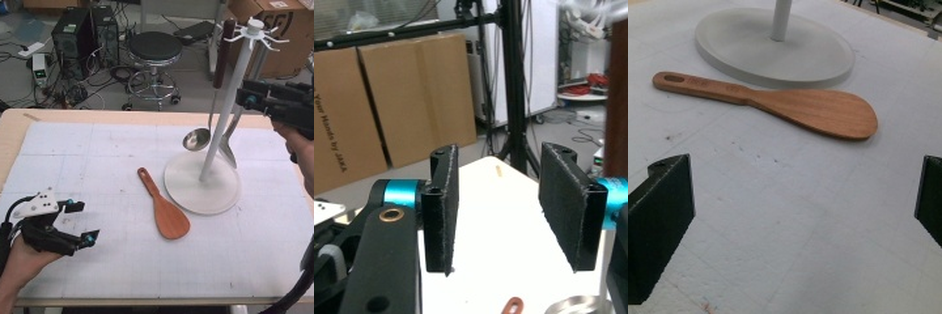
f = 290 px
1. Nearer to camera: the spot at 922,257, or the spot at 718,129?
the spot at 922,257
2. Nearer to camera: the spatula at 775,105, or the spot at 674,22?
the spatula at 775,105
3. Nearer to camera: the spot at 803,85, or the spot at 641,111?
the spot at 641,111
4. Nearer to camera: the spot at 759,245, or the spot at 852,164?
the spot at 759,245
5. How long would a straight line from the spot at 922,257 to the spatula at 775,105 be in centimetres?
17.6 centimetres
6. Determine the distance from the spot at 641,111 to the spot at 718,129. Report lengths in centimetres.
7.0 centimetres
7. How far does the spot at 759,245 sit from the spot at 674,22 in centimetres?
33.6 centimetres
